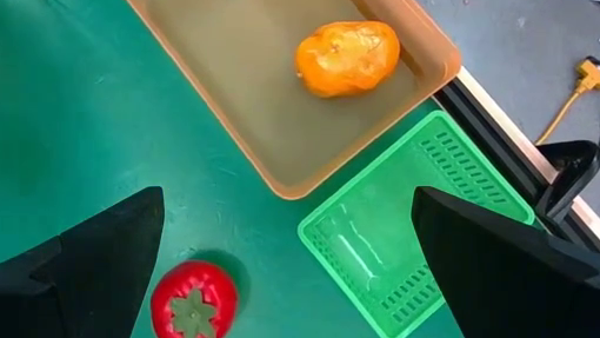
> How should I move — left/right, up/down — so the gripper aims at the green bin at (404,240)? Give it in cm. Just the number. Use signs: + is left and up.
[-11.7, -14.8]
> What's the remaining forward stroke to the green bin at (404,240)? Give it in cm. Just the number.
19.4
